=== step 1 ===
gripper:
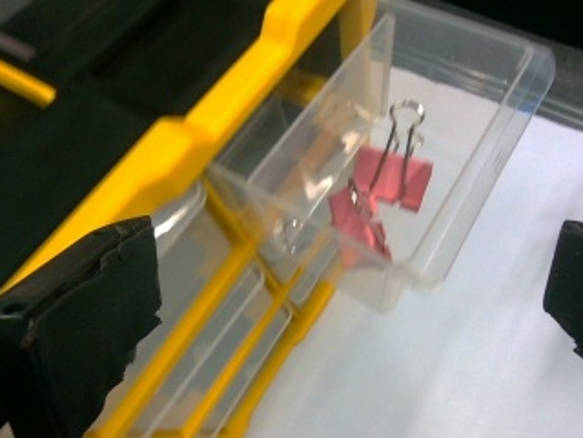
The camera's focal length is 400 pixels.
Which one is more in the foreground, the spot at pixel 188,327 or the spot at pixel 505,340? the spot at pixel 188,327
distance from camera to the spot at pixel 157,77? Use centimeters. 16.4 cm
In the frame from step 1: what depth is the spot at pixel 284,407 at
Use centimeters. 38.2 cm
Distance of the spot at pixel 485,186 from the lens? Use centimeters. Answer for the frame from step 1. 14.1 cm
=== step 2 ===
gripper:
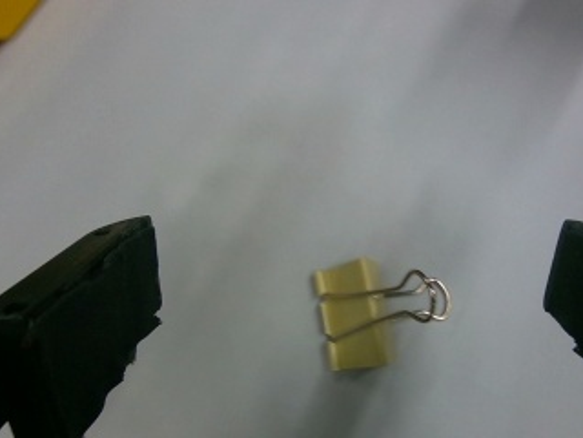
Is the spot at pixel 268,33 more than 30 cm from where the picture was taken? no
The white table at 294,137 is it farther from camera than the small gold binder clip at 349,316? yes
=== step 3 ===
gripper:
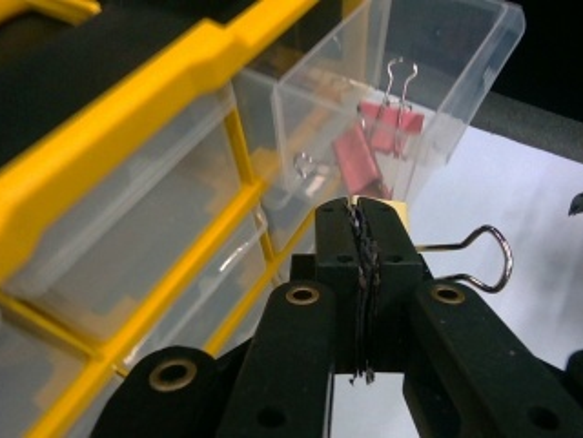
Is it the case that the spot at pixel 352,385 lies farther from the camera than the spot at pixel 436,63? yes
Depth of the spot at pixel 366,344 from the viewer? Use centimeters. 8.5 cm
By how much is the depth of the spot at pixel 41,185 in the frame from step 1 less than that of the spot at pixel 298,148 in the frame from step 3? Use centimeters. 5.4 cm
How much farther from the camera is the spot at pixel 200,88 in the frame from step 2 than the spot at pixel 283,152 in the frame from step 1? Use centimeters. 4.5 cm
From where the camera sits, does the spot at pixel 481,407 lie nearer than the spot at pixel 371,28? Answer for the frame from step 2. yes
